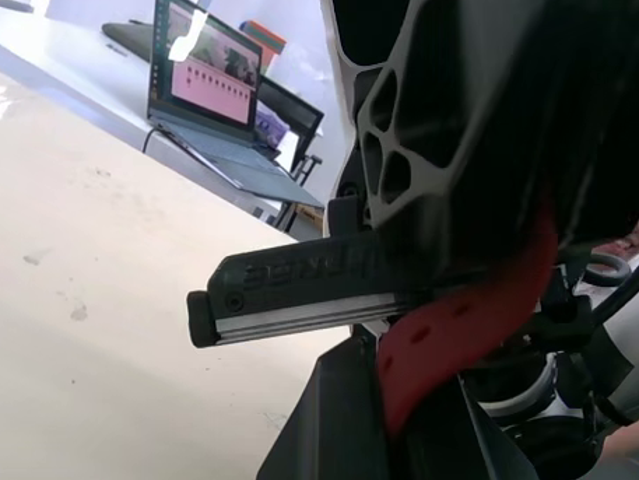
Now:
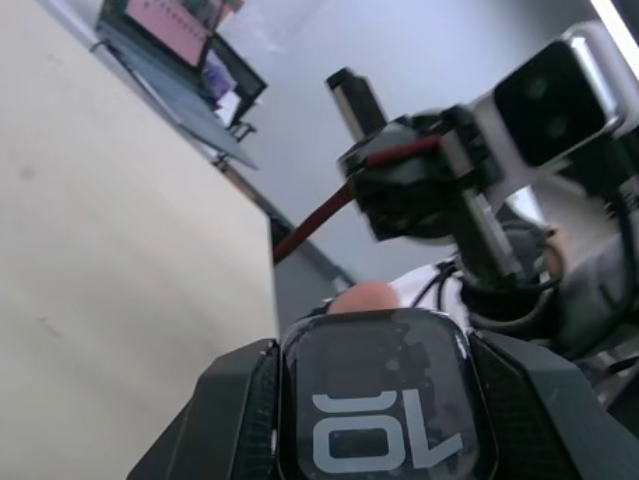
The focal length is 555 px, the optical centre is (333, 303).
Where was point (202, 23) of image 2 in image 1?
[244, 81]
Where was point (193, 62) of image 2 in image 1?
[244, 120]
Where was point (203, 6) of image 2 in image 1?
[242, 65]
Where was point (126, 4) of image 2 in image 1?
[170, 87]
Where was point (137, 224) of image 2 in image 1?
hidden
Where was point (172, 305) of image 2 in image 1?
[247, 410]
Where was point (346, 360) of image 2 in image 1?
moved
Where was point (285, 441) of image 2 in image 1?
on the gripper
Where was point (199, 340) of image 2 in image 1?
hidden
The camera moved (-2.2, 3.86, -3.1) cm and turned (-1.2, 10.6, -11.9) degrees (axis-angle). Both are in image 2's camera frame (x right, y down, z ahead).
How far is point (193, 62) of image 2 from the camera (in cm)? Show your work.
Same point in image 1: (244, 120)
Lens distortion: small
Without the rotation = (244, 120) rotated by (1.2, -10.6, 11.9) degrees = (178, 73)
Parallax in x = 178 - 193 = -15 px
Pixels from centre = 178 - 333 = -155 px
Depth = (focal length * move right - pixels from centre * move ahead) / parallax = (555 * (-2.2) - (-155) * (-3.1)) / (-15) = (-1221 - 480.5) / (-15) = -1701.5 / (-15) = 113.4 cm
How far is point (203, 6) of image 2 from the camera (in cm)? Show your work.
Same point in image 1: (242, 65)
Lens distortion: small
Without the rotation = (242, 65) rotated by (1.2, -10.6, 11.9) degrees = (188, 16)
Parallax in x = 188 - 203 = -15 px
Pixels from centre = 188 - 333 = -145 px
Depth = (focal length * move right - pixels from centre * move ahead) / parallax = (555 * (-2.2) - (-145) * (-3.1)) / (-15) = (-1221 - 449.5) / (-15) = -1670.5 / (-15) = 111.4 cm
